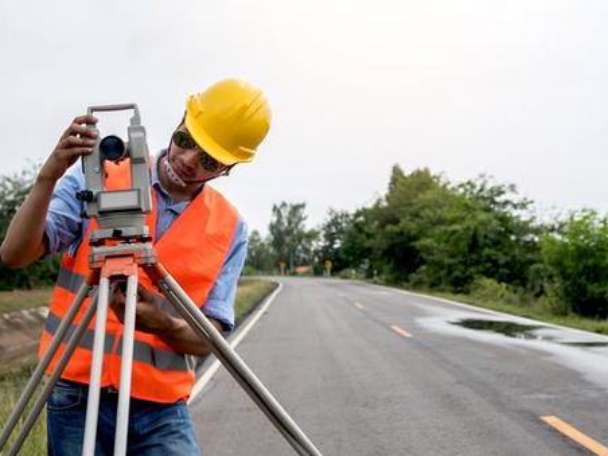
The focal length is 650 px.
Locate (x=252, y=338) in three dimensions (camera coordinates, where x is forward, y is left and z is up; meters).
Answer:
(12.02, 0.95, -2.02)

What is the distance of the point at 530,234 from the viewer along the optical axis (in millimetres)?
30907

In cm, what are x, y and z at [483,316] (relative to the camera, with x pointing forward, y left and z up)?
(1576, -430, -213)

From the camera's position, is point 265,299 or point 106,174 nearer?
point 106,174

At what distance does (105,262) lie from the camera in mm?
1608

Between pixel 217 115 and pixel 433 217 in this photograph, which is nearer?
pixel 217 115

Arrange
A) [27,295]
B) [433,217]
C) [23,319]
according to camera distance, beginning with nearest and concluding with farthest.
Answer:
[23,319] < [27,295] < [433,217]

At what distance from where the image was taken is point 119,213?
1.64 m

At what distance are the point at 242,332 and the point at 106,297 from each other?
454 inches

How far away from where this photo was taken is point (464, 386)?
22.9 ft

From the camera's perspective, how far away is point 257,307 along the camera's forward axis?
820 inches

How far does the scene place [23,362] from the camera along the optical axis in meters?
12.2

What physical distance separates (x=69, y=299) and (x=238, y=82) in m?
0.88

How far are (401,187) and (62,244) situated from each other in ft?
148

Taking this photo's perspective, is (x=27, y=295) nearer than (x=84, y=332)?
No

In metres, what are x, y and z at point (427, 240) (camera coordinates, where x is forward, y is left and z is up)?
(36.36, -6.83, -0.67)

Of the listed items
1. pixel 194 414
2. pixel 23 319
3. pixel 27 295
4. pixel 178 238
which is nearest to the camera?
pixel 178 238

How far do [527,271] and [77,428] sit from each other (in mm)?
30492

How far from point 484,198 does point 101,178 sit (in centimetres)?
3126

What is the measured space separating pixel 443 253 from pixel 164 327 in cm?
3257

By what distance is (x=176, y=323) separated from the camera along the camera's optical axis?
1.87 metres

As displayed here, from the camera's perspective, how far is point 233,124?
84.3 inches

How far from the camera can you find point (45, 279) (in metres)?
34.9
